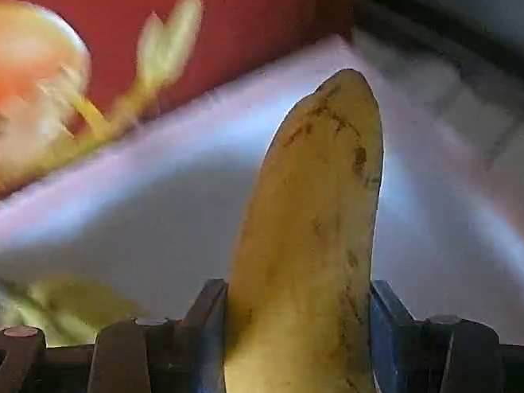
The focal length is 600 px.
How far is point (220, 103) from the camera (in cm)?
20.6
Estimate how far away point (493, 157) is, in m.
0.268
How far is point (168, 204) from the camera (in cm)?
21.7
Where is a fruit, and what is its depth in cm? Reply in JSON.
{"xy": [296, 329], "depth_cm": 12.1}
